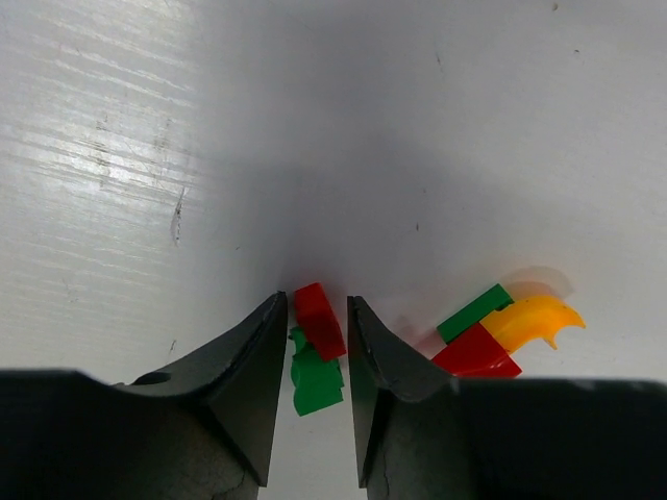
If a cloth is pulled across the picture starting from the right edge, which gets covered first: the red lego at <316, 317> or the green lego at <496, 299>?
the green lego
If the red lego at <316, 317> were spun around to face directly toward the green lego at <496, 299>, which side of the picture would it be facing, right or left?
right
